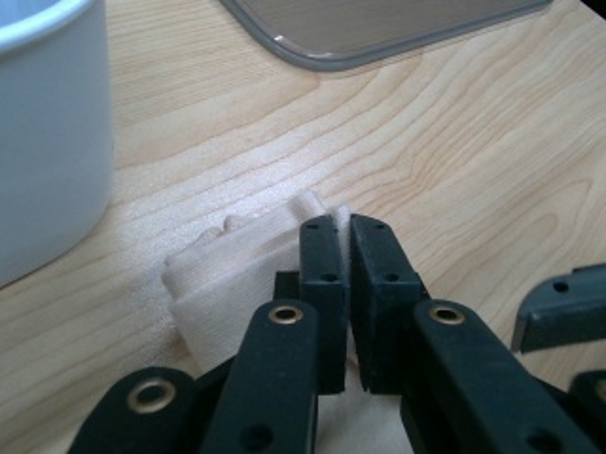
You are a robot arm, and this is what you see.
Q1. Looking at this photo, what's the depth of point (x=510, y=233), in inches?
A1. Depth: 7.3 in.

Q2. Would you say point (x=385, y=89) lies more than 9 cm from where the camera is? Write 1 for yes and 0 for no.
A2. 1

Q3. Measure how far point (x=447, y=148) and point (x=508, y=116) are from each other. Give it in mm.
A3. Around 63 mm, point to point.

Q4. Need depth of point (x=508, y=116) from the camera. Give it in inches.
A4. 9.4 in or so.

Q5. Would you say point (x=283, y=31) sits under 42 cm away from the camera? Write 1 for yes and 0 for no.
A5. 1

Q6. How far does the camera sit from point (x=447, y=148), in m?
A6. Looks like 0.205 m.

